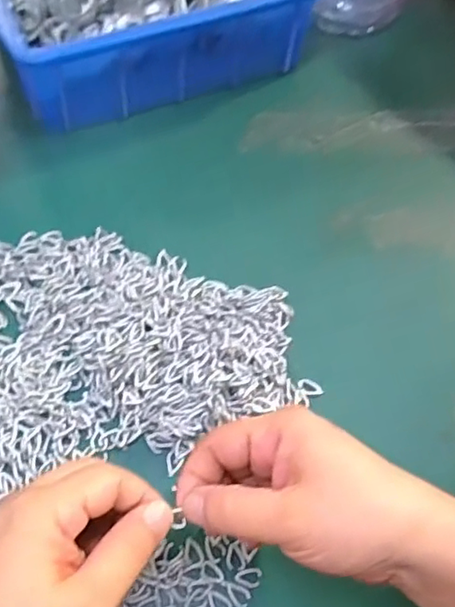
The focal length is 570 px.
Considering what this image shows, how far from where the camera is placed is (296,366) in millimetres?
406

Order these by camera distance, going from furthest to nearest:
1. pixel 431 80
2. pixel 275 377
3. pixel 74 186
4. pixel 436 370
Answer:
pixel 431 80, pixel 74 186, pixel 436 370, pixel 275 377

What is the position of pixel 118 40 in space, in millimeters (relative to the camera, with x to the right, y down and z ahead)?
(-78, -179, 424)

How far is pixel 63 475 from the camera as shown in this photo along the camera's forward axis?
22.7cm

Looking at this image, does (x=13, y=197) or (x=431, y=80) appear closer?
(x=13, y=197)

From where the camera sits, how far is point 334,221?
44.3 centimetres

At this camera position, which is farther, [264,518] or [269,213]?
[269,213]

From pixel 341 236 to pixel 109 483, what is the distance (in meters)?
0.274

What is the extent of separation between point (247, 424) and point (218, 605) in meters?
0.109

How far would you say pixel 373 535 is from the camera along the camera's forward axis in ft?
0.729

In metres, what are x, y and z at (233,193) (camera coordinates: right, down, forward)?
(0.002, -0.080, 0.454)

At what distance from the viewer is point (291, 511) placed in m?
0.226

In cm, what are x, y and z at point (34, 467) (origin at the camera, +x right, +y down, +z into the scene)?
(-11.2, 9.5, 30.9)

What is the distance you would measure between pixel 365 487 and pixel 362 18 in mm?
447

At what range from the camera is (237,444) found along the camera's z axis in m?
0.252

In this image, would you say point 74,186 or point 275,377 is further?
point 74,186

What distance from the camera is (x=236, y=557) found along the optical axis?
0.296 m

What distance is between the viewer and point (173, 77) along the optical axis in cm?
46.2

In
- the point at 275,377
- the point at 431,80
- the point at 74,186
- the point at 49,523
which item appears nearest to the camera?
the point at 49,523

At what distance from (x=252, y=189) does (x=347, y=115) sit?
4.16 inches

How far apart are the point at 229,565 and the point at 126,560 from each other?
3.72 inches

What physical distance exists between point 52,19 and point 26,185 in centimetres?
11.9

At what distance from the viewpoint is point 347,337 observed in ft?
1.355
